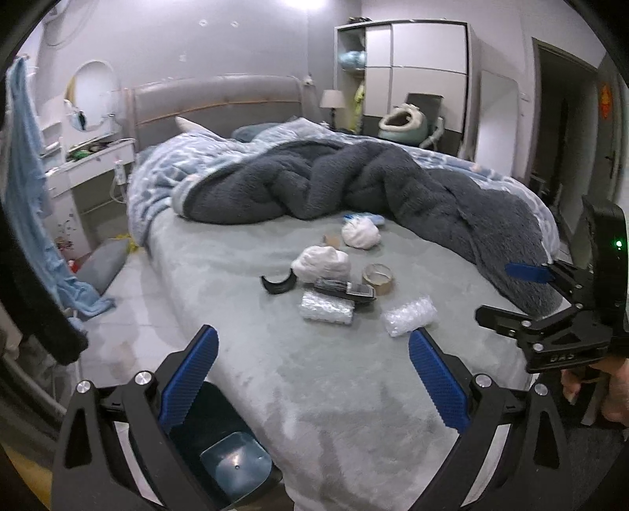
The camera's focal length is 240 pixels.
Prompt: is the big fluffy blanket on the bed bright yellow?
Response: no, it's dark grey.

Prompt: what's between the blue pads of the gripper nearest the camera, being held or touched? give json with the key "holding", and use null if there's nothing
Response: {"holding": null}

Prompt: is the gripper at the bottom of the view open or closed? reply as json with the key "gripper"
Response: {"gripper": "open"}

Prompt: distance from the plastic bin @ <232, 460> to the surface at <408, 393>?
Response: 20.7 in

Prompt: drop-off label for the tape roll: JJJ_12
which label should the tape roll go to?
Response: the tape roll should go to JJJ_12.

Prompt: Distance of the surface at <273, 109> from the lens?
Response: 68.2 in

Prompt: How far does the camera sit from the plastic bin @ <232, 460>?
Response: 16.7 in

